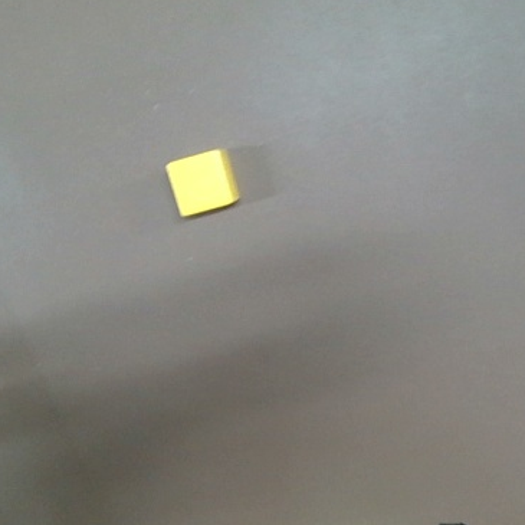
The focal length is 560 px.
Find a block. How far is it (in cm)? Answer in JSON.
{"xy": [203, 184], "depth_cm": 51.2}
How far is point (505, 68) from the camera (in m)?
0.52
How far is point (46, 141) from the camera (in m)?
0.55
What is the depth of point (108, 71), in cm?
52.5
